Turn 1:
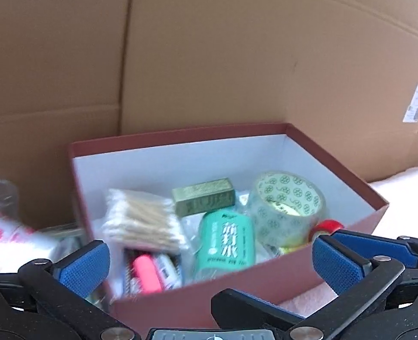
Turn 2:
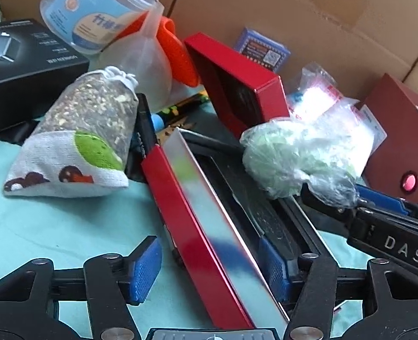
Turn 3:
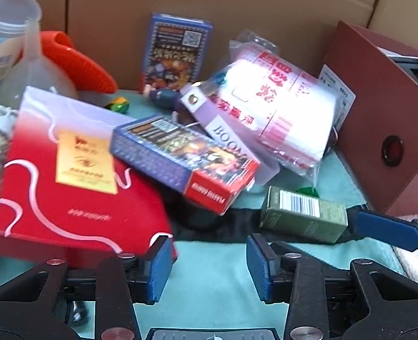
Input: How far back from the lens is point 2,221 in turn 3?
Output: Maybe 0.126 m.
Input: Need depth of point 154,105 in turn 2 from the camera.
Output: I'd estimate 0.298 m.
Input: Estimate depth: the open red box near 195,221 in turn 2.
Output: 0.157 m or so.
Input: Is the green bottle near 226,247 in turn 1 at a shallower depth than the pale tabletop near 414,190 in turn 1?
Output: Yes.
